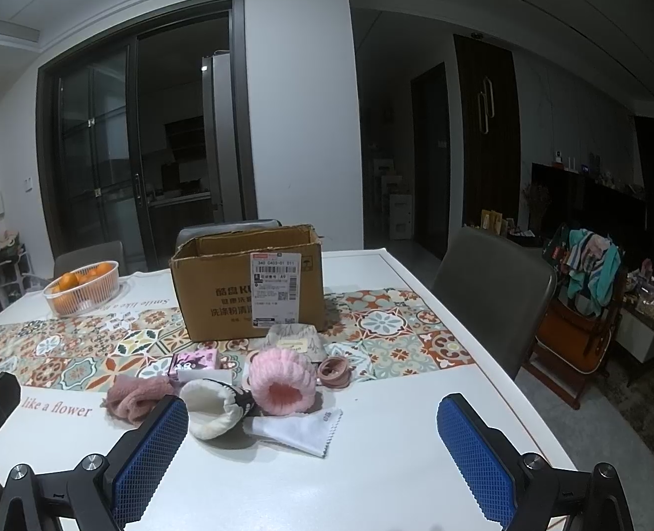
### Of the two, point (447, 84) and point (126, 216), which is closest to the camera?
Point (126, 216)

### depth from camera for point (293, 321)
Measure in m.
About 0.48 m

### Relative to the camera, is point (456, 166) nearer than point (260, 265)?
No

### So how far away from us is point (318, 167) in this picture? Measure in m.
About 1.62 m

